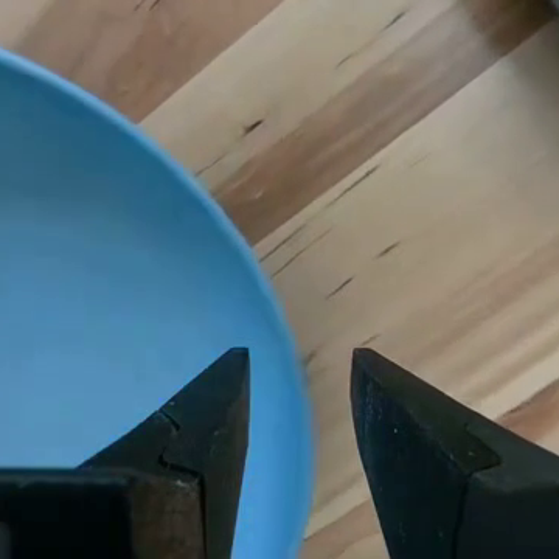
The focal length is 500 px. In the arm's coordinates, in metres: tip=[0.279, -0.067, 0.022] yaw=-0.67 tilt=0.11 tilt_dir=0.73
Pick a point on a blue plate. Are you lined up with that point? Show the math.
Blue plate: at (11, 277)
Going straight down, the gripper lands at: (295, 325)
Offset right in the image ≈ -0.079 m
Offset up in the image ≈ 0.014 m
Image right, in the arm's axes = (cos(yaw), sin(yaw)) = (cos(-0.67), sin(-0.67)) = (0.784, -0.621)
Image up, in the arm's axes = (-sin(yaw), cos(yaw)) = (0.621, 0.784)
Move = offset right × image right + offset up × image up = -0.079 × (0.784, -0.621) + 0.014 × (0.621, 0.784) = (-0.053, 0.060) m
New position = tip + move = (0.279, -0.067) + (-0.053, 0.060) = (0.226, -0.007) m
Distance to move = √((-0.053)² + 0.060²) = 0.080 m
Lined up (within 0.02 m)? 0.080 ≥ 0.02, so no
